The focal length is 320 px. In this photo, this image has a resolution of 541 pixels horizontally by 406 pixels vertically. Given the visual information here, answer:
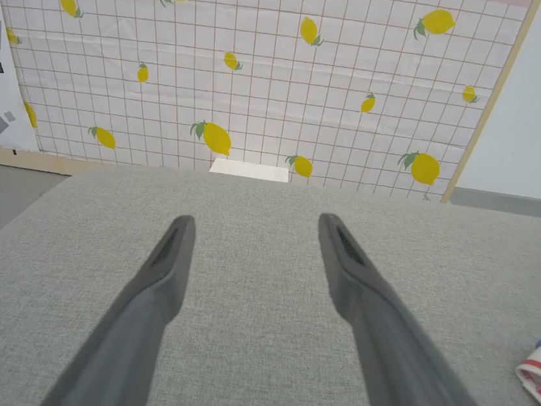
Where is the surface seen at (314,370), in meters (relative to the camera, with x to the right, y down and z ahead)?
(0.026, 0.101, 0.194)

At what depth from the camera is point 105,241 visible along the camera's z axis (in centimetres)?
26.6

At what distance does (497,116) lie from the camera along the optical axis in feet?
3.078

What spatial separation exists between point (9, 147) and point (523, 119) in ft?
4.902

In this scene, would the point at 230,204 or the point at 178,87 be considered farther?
the point at 178,87

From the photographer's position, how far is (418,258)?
30.1cm

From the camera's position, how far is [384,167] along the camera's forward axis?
0.852 meters

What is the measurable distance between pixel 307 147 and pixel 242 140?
16.9cm

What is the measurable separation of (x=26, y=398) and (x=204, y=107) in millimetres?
724

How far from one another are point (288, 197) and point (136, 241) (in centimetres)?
17.2

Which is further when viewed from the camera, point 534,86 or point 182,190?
point 534,86

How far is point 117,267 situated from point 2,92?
872 mm

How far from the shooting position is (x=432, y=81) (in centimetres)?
73.5

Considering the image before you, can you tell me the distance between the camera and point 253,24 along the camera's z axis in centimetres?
68.9

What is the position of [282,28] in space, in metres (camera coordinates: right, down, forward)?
(0.025, -0.378, 0.692)

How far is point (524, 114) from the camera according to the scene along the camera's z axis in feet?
3.058

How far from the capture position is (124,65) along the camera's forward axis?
2.431 ft

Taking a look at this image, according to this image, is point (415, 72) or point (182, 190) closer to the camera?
point (182, 190)

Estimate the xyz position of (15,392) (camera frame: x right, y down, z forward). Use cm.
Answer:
(-13.9, 10.4, 15.7)

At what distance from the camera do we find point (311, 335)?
0.702 feet

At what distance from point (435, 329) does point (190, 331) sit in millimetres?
171
